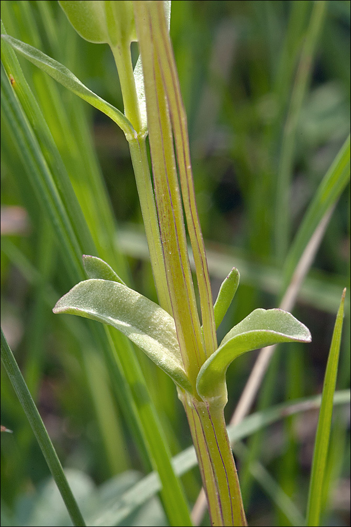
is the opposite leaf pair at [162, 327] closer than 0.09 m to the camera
no
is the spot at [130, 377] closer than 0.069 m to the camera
no
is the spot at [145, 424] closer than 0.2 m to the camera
yes
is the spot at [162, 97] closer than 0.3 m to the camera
yes
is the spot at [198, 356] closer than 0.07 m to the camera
no
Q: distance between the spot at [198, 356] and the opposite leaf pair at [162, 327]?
~0.007 m
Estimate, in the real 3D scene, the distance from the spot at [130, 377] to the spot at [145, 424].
~0.009 m
